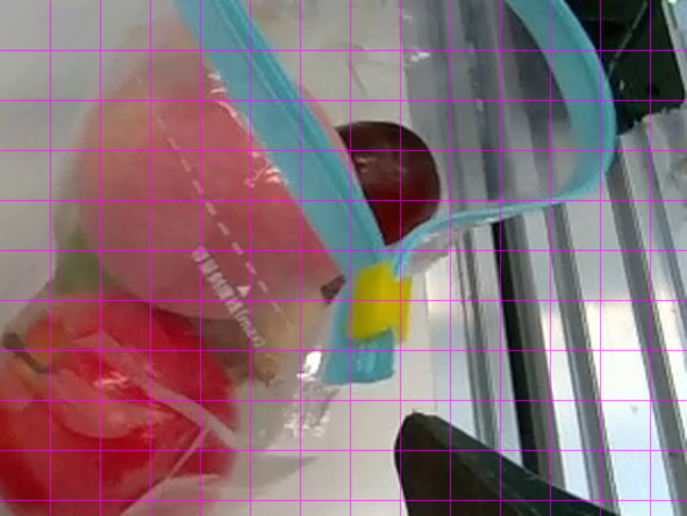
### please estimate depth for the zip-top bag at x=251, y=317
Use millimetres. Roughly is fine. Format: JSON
{"answer_mm": 208}

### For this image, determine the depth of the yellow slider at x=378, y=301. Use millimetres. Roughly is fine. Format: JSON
{"answer_mm": 172}

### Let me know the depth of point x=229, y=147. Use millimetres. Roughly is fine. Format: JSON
{"answer_mm": 187}

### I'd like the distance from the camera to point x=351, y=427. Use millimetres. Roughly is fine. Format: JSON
{"answer_mm": 355}

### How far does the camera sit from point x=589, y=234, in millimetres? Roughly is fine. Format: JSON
{"answer_mm": 411}

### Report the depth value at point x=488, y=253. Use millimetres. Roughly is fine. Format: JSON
{"answer_mm": 408}

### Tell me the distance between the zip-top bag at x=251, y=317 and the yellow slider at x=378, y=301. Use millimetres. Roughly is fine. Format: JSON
{"answer_mm": 46}

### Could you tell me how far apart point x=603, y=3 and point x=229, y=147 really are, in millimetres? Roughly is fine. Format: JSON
{"answer_mm": 322}

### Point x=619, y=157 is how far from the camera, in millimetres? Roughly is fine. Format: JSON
{"answer_mm": 436}

